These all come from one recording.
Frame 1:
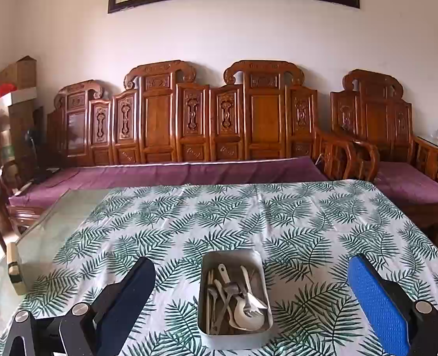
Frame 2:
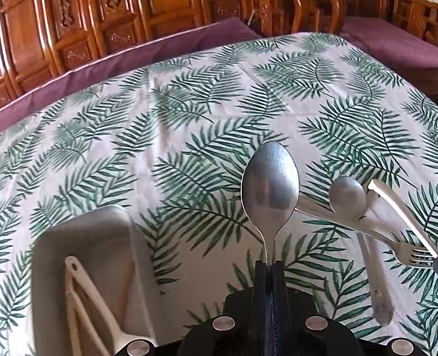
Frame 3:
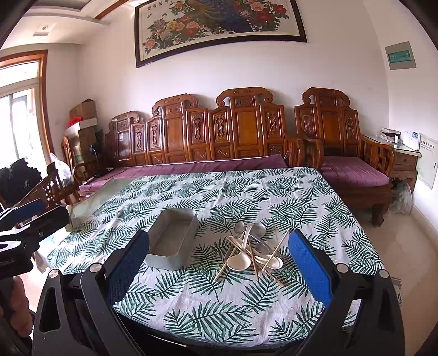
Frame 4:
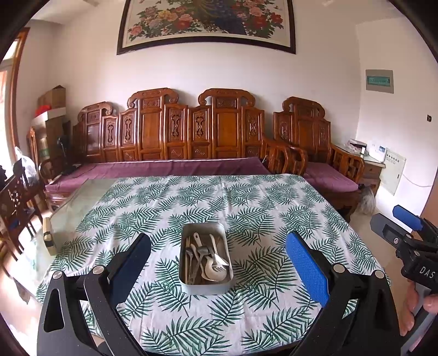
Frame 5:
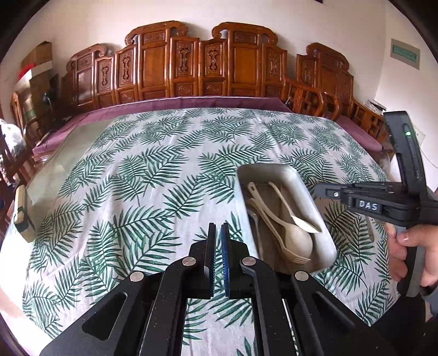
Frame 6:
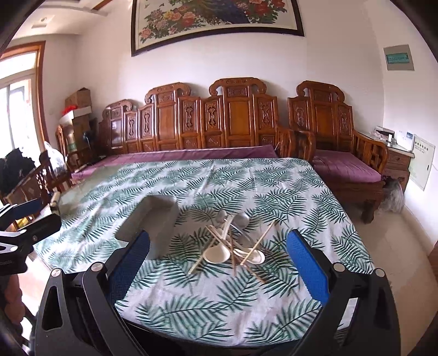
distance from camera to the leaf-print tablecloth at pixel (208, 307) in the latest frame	0.25 m.
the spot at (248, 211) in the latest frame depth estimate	0.50 m.
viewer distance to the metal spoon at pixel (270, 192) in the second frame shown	0.15 m.
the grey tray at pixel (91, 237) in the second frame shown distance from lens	0.27 m.
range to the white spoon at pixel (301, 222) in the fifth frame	0.24 m.
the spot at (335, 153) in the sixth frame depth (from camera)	1.17 m.
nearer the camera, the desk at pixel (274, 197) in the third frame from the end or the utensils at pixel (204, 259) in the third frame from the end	The utensils.
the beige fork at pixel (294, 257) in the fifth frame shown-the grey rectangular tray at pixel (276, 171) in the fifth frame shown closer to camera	The beige fork.
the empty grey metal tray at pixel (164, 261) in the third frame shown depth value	0.36 m.
